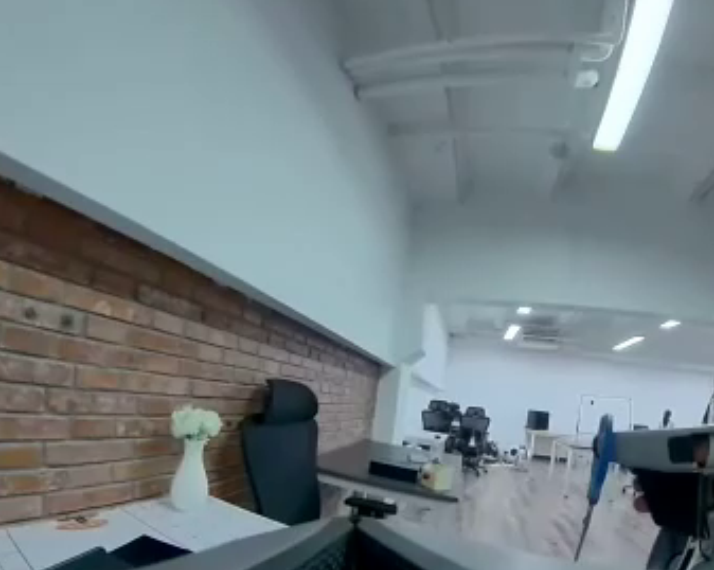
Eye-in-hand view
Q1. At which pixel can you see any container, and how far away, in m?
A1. [111, 564], 0.29 meters

